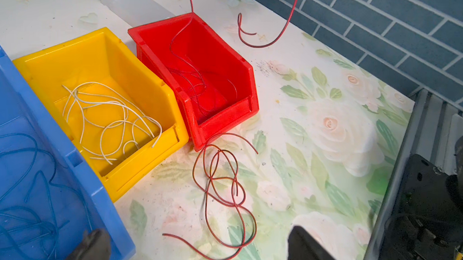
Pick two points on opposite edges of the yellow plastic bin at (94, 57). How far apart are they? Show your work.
Actual size ≈ 17.8 cm
Opposite edges: (67, 41), (156, 165)
Apparent size = sqrt((156 - 67)^2 + (165 - 41)^2) = 153 px
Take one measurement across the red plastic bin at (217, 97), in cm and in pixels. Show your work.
Actual size ≈ 18.0 cm
Opposite edges: (167, 19), (235, 126)
Apparent size = sqrt((235 - 167)^2 + (126 - 19)^2) = 127 px
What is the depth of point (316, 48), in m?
0.519
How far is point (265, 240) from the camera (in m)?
0.265
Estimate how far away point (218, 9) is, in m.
0.547
